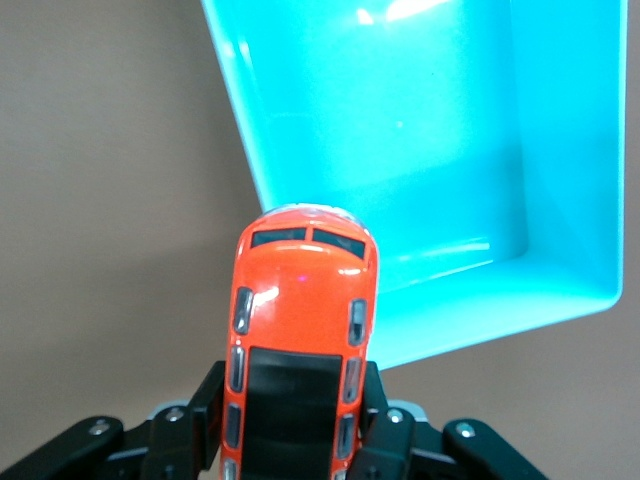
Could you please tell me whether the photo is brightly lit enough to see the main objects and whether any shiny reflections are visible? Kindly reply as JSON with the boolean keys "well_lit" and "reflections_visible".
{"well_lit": true, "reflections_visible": true}

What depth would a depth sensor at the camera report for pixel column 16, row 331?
35.3 cm.

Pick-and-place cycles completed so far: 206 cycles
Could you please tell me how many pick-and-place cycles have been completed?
206 cycles

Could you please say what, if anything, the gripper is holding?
The gripper is holding an orange-red toy vehicle with a black panel on top.

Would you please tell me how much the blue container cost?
I'm sorry, but the photo can't show what the blue container cost.

